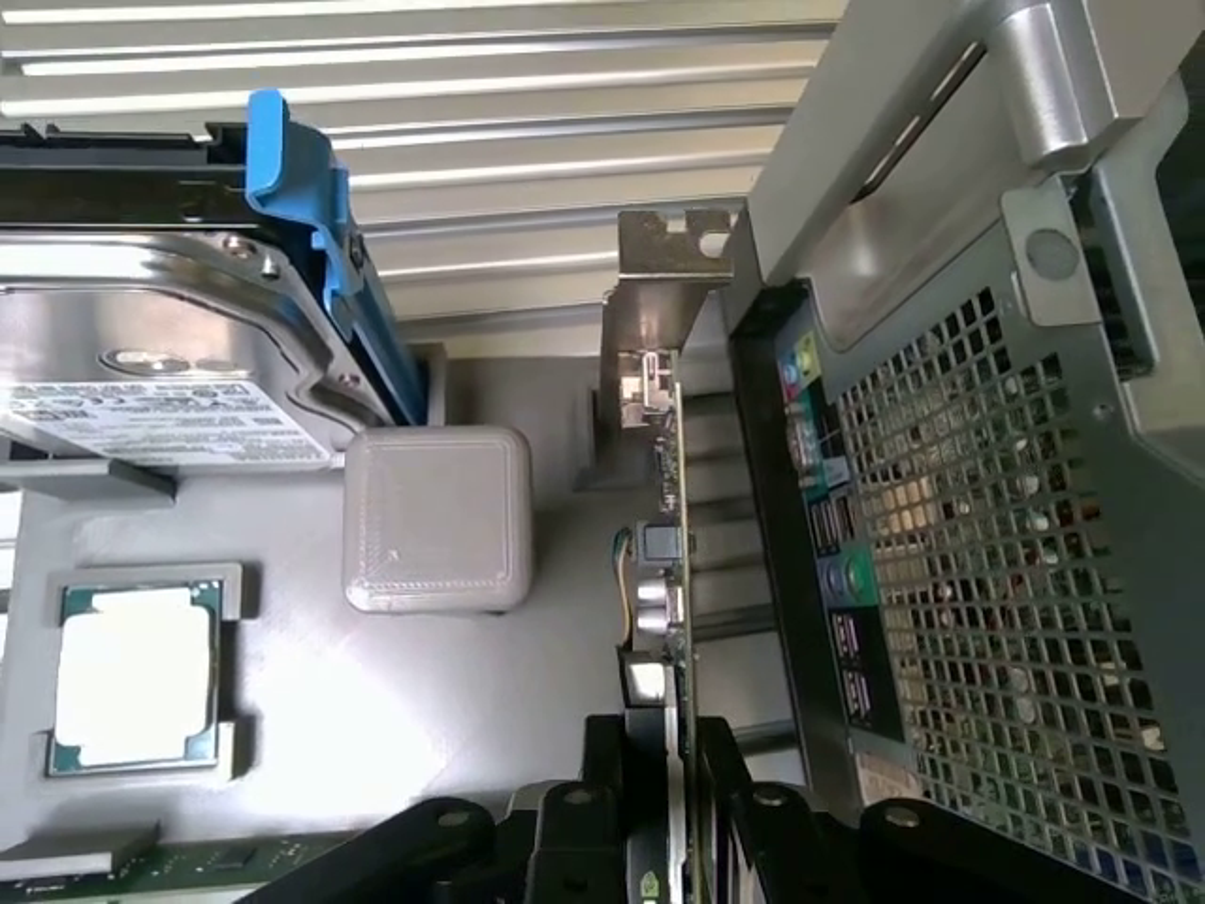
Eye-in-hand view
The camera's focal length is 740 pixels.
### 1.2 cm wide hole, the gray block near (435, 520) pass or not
No.

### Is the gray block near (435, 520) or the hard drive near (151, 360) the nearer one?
The gray block.

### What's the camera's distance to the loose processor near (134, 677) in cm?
Approx. 21.9 cm.

